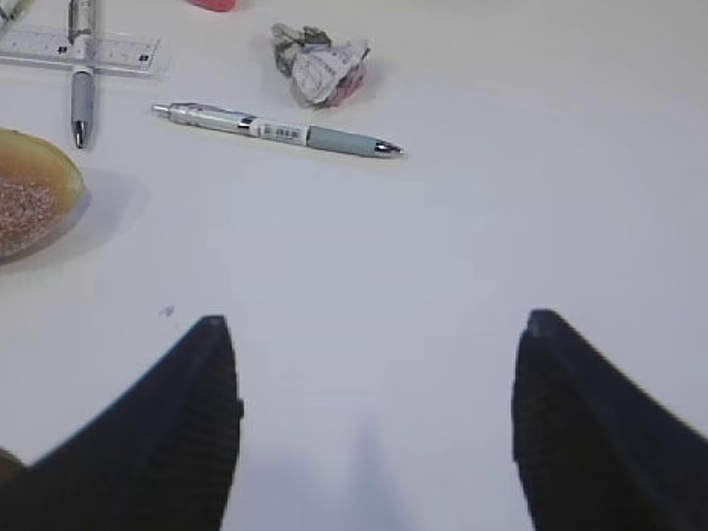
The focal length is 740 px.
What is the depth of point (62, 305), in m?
0.362
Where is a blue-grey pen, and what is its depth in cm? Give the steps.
Position in the image: (185, 114)
Edge pixels: (153, 107), (401, 153)
Span in pixels = √((401 - 153)² + (153 - 107)²) = 252 px
True span ≈ 14.8 cm
Distance = focal length · true span / span in pixels = 740 · 14.8 / 252 = 43.5 cm
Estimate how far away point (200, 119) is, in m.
0.432
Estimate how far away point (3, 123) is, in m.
0.432
